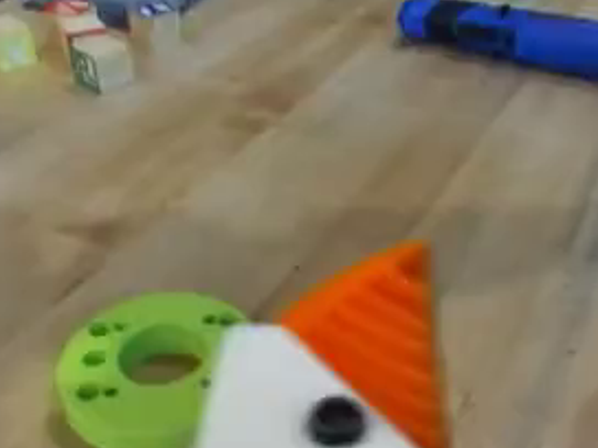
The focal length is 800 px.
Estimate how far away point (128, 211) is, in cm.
47.5
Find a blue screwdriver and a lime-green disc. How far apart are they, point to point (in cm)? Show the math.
Blue screwdriver: pixel (522, 36), depth ≈ 64.9 cm
Lime-green disc: pixel (148, 372), depth ≈ 37.2 cm
Difference across the image ≈ 30.7 cm
Depth difference = 64.9 - 37.2 = 27.7 cm
Straight-line distance = √(difference across the image² + depth difference²) = √(30.7² + 27.7²) = 41.3 cm
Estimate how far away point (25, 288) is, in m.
0.415
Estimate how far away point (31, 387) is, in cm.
36.3
